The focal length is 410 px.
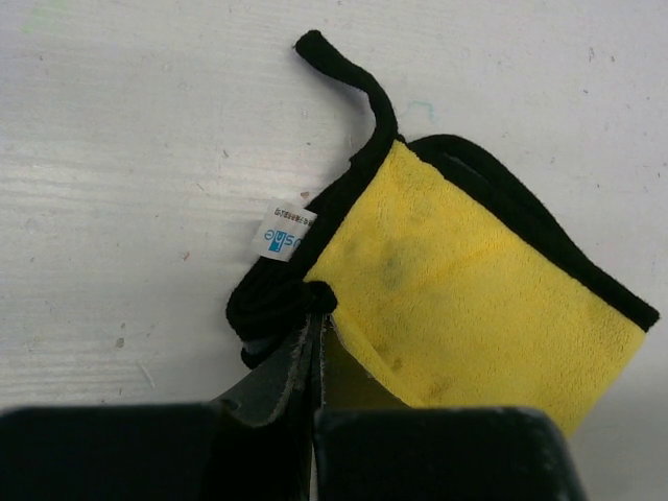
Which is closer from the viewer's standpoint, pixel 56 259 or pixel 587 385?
pixel 56 259

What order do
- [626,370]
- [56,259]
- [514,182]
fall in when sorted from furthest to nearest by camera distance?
[626,370], [514,182], [56,259]

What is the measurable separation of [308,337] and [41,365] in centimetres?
9.0

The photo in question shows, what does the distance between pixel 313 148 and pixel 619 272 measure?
0.174m

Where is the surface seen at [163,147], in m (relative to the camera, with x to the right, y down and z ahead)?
(-0.063, -0.038, 0.143)

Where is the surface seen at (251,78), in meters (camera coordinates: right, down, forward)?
(-0.034, -0.066, 0.153)

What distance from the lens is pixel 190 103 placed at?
14.6 cm

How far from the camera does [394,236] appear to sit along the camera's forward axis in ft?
0.526

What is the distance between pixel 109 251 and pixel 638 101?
0.875 ft

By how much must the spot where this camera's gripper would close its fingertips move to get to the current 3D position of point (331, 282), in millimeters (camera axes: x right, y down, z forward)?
(5, -14, 5)

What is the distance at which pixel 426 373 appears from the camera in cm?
16.3

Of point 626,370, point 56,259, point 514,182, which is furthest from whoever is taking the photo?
point 626,370

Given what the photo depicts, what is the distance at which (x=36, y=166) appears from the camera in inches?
5.16

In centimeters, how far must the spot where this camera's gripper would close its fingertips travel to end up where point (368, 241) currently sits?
3.6

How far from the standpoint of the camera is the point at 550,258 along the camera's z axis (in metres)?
0.181

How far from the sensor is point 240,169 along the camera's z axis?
0.152 metres

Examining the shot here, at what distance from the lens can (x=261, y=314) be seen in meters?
0.143

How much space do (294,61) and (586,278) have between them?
0.518ft

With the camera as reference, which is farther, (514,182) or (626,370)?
(626,370)

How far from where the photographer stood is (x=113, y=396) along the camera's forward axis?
0.137 metres

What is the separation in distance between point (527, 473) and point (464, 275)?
14.3 cm

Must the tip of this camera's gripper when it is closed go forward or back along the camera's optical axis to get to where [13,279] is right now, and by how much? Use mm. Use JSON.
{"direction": "back", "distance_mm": 20}

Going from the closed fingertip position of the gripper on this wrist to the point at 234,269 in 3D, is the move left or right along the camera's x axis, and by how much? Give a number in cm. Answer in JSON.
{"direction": "left", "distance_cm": 3.1}

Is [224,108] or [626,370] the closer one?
[224,108]

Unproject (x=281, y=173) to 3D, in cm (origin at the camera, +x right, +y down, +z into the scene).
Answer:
(-2.3, -3.1, 15.7)

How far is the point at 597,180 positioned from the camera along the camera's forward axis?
208 mm
